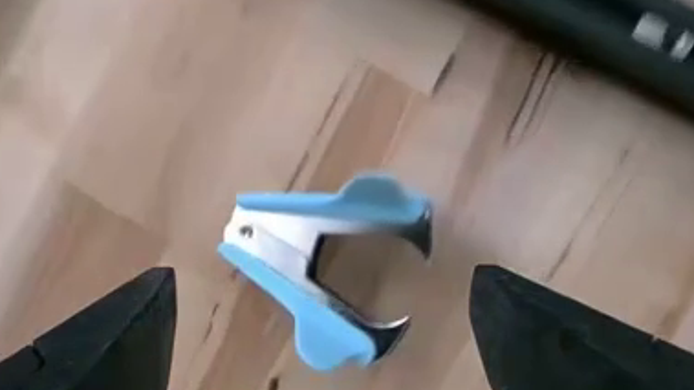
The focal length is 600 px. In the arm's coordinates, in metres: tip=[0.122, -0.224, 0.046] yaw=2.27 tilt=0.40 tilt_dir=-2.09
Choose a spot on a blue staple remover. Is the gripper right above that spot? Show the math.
Blue staple remover: at (325, 293)
Spot straight below the gripper: (347, 255)
Offset right in the image ≈ -0.005 m
Offset up in the image ≈ -0.008 m
Image right, in the arm's axes = (cos(yaw), sin(yaw)) = (cos(2.27), sin(2.27)) = (-0.644, 0.765)
Image up, in the arm's axes = (-sin(yaw), cos(yaw)) = (-0.765, -0.644)
Move = offset right × image right + offset up × image up = -0.005 × (-0.644, 0.765) + (-0.008) × (-0.765, -0.644) = (0.009, 0.001) m
Target = tip + move = (0.122, -0.224) + (0.009, 0.001) = (0.131, -0.223) m
Length of the move = √(0.009² + 0.001²) = 0.009 m
Lined up (within 0.02 m)? 0.009 < 0.02, so yes
